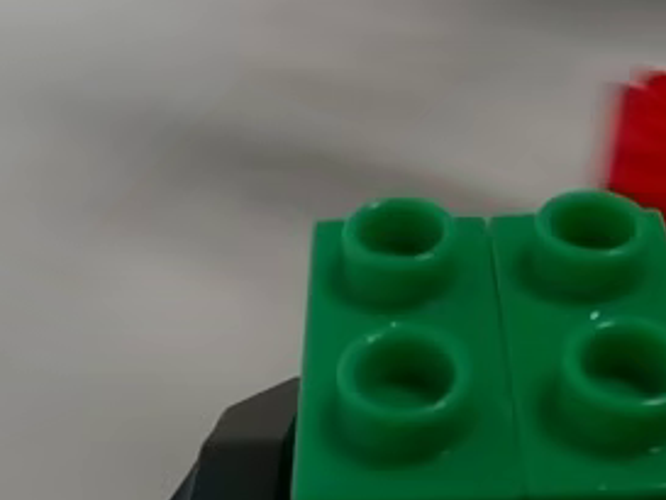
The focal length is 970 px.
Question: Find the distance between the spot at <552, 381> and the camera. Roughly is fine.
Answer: Around 3 inches.

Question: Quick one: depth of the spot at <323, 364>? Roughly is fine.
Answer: Around 3 inches.

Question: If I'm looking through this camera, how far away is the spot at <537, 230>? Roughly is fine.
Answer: Around 3 inches.

